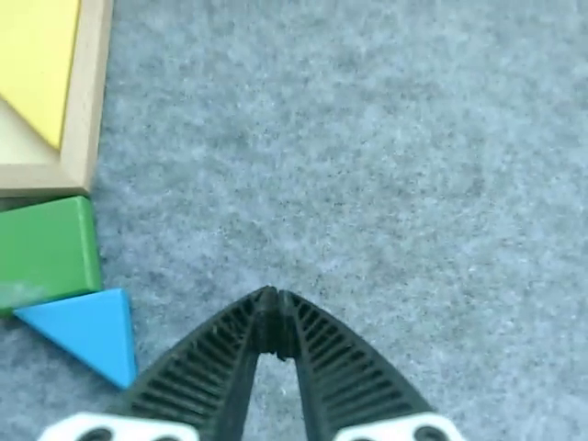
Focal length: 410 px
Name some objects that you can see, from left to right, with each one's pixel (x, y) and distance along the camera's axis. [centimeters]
wooden tray: [29, 166]; 14.9 cm
yellow triangle block: [38, 37]; 16.3 cm
green block: [49, 251]; 13.9 cm
blue triangle block: [96, 328]; 13.4 cm

